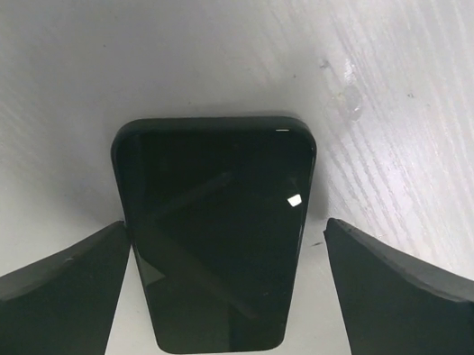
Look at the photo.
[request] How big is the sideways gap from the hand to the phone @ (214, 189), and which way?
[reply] Left by 0.5 centimeters.
